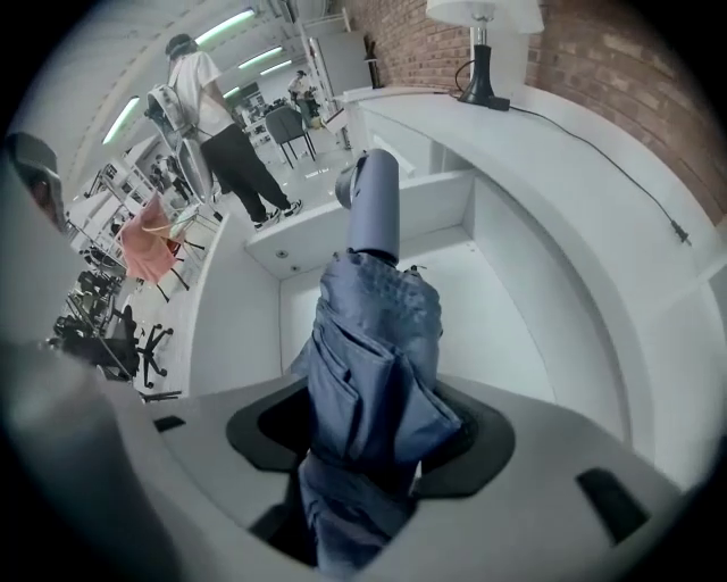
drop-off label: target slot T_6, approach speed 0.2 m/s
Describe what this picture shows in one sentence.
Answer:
A gripper holds a folded blue umbrella over an open white drawer, with a lamp on the white surface beside it and people in the room behind.
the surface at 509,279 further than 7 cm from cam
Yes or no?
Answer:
Yes
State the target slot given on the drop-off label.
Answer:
The target slot is T_6.
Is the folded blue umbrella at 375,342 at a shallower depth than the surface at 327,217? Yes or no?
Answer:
Yes
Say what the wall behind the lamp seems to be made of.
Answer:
The wall seems to be made of brick.
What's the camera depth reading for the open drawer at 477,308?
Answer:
17.1 cm
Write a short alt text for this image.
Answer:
Folded umbrella above an open drawer
